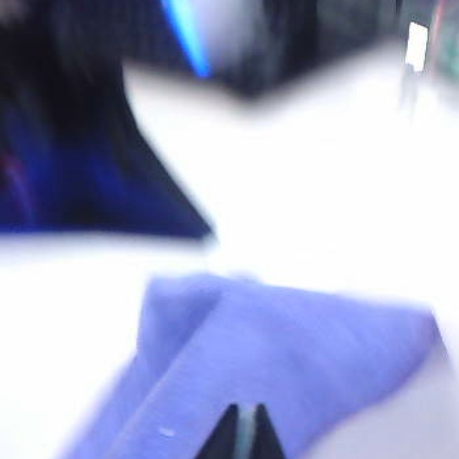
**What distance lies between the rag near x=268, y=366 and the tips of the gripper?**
25.1 cm.

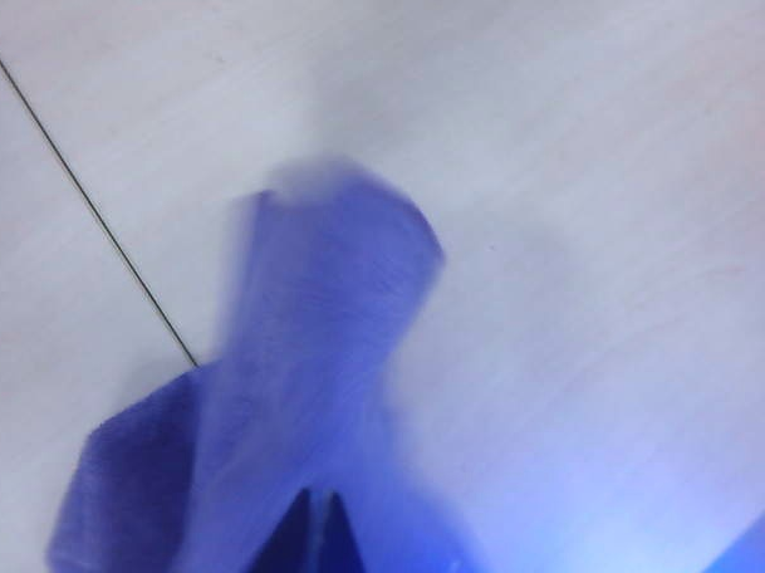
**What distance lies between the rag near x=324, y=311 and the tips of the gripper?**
18.7 cm.

